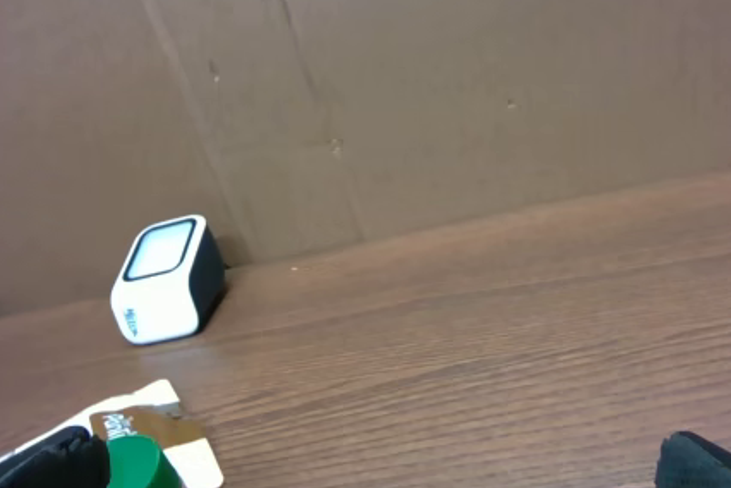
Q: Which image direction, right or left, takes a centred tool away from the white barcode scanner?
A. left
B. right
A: B
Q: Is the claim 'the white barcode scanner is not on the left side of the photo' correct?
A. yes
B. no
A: B
